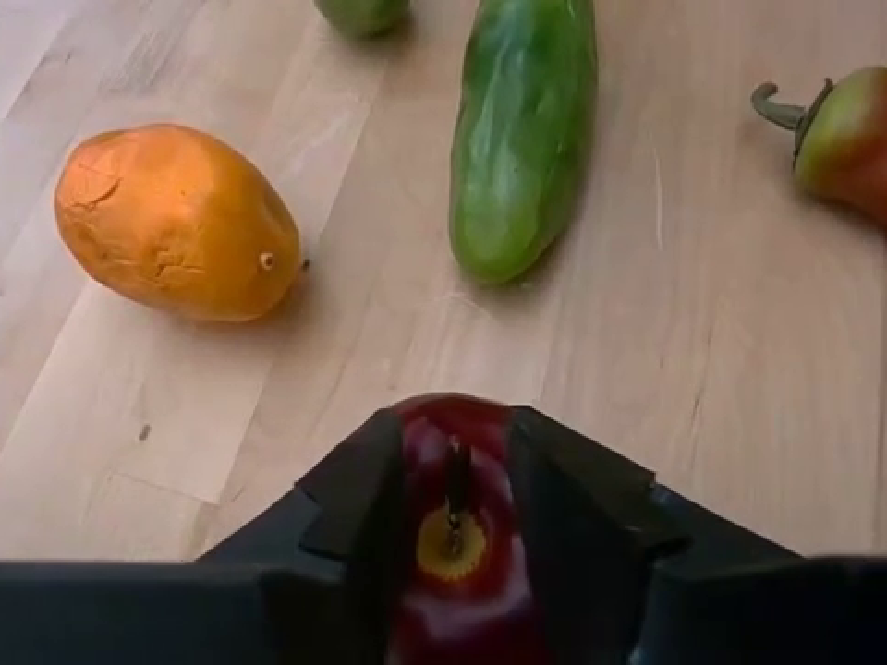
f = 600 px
lateral and vertical gripper move to the orange fruit (cm) ... 7.4 to the left, 2.9 up
lateral and vertical gripper move to the cucumber @ 531,67 (cm) ... 3.3 to the right, 7.2 up
forward reach from the fingertips to the cucumber @ 531,67 (cm) ... 11.3
end effector to the orange fruit axial (cm) ... 7.8
